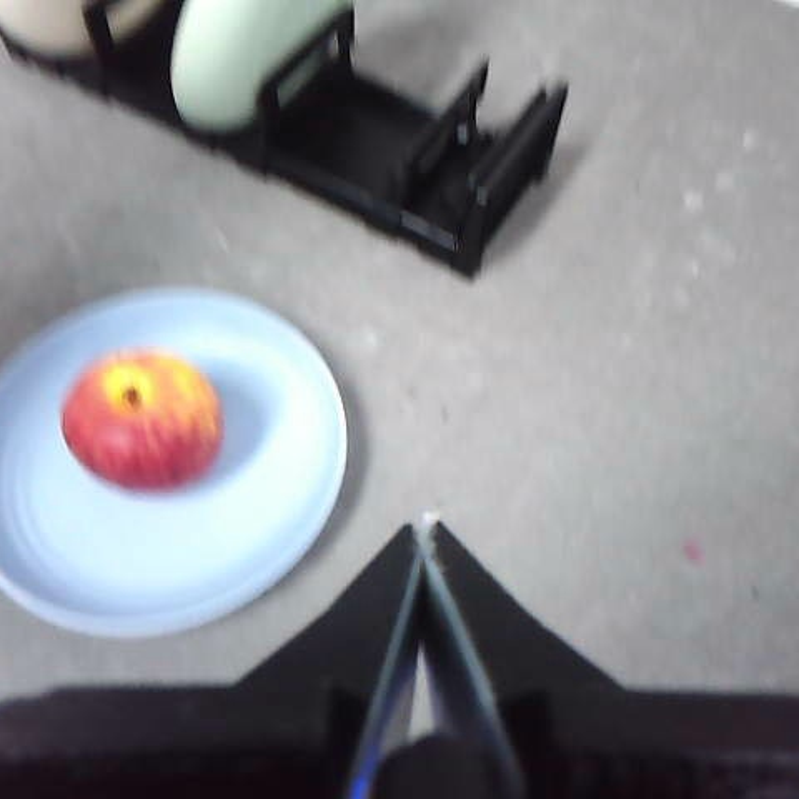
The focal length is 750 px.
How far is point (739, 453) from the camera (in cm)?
45.0
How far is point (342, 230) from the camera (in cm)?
51.5
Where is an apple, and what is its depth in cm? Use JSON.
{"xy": [140, 415], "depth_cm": 35.8}
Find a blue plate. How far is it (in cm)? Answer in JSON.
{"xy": [104, 558], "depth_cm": 39.5}
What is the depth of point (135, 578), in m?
0.390
